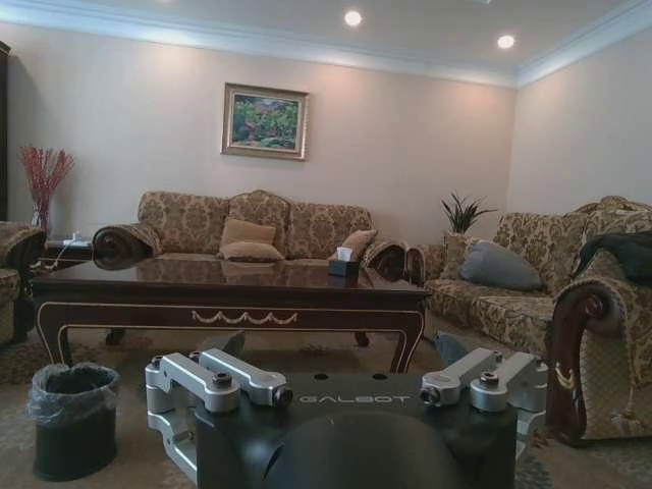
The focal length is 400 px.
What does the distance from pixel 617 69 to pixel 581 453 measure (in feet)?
9.714

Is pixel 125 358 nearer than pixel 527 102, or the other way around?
pixel 125 358

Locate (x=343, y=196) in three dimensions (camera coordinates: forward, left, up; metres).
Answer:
(3.961, -0.227, 0.502)

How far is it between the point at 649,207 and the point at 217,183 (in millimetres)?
3211

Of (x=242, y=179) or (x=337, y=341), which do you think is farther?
(x=242, y=179)

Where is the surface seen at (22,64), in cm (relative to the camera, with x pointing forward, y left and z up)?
(341.7, 257.1, 157.3)

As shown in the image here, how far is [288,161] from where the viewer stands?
385.4 cm

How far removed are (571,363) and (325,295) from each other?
3.286 ft

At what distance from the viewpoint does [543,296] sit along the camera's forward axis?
224.2cm

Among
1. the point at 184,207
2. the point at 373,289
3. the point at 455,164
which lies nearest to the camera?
the point at 373,289

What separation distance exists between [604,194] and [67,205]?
14.815 ft

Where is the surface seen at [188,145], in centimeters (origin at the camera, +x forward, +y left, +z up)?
(369.2, 122.4, 94.3)

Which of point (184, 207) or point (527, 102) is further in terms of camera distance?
point (527, 102)

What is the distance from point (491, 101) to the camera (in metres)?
4.168

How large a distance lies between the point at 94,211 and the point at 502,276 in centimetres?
340.4

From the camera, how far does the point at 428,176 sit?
4092 mm

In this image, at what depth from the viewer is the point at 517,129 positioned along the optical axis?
416.8 cm

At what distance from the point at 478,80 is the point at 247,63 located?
2361 mm

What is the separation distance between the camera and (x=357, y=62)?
389.9 cm

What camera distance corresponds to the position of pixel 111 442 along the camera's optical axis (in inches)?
50.23

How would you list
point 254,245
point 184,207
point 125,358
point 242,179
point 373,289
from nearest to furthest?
point 373,289 → point 125,358 → point 254,245 → point 184,207 → point 242,179

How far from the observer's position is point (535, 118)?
12.820 ft

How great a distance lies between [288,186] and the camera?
3.870 meters
